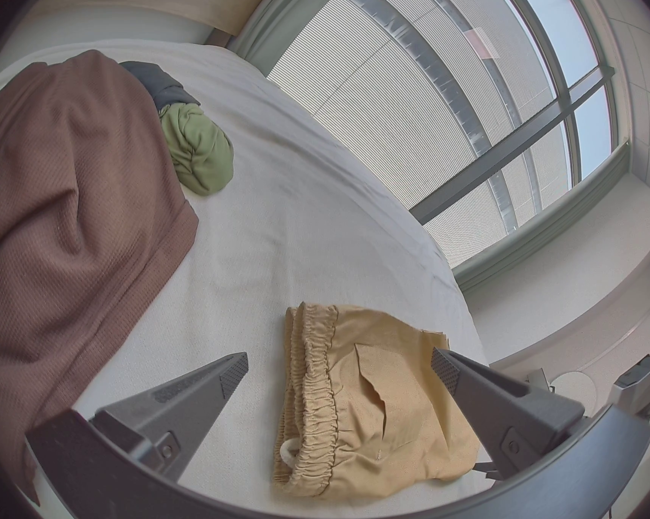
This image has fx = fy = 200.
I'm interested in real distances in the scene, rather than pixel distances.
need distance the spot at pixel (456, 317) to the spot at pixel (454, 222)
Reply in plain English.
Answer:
The direct distance between the spot at pixel (456, 317) and the spot at pixel (454, 222) works out to 99.5 cm.
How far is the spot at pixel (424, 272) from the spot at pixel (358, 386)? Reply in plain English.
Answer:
The Euclidean distance from the spot at pixel (424, 272) to the spot at pixel (358, 386) measures 57.2 cm.
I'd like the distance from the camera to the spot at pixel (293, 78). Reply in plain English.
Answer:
Along the camera's viewing axis, the spot at pixel (293, 78) is 80.7 cm out.
